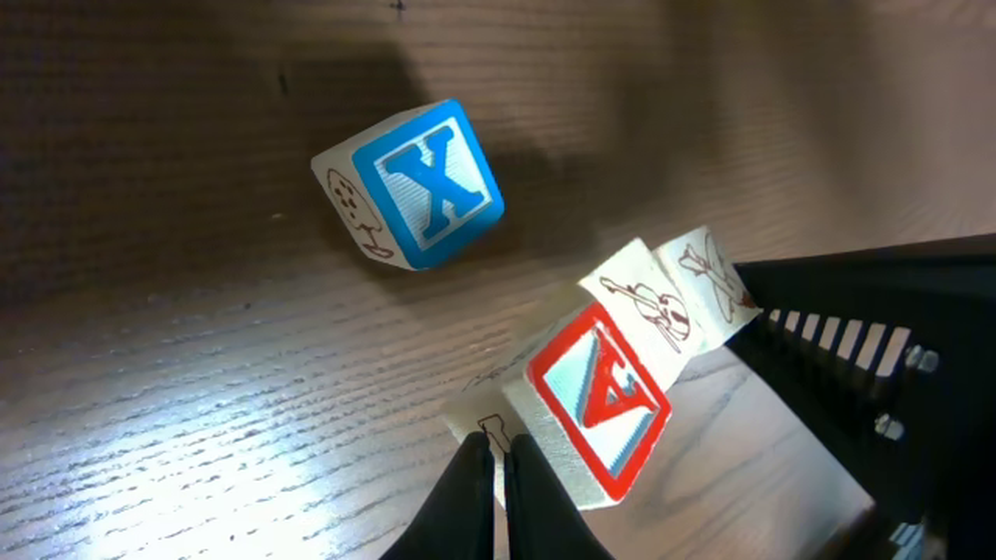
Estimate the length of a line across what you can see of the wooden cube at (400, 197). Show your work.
True span: about 3.9 cm
Edges: (347, 225), (484, 154)
Span in the image = sqrt((484 - 347)^2 + (225 - 154)^2) = 154 px
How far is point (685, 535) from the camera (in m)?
0.26
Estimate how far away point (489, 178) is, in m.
0.12
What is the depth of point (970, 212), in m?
0.48
